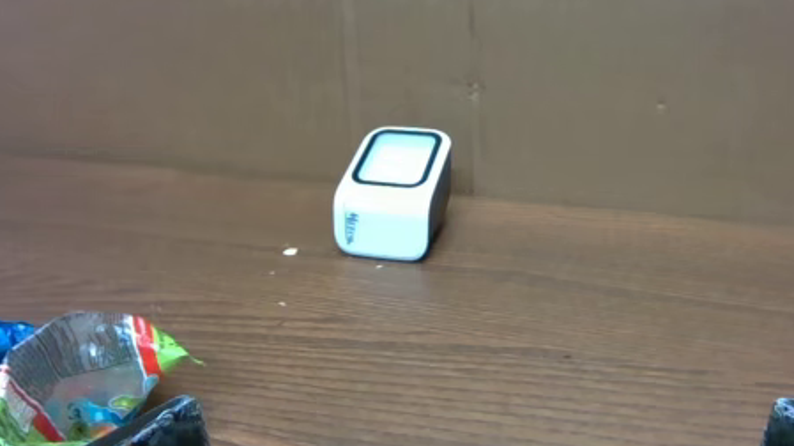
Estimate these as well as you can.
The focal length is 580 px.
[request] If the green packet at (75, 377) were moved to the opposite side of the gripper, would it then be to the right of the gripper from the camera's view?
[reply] yes
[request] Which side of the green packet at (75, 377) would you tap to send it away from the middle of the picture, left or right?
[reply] right
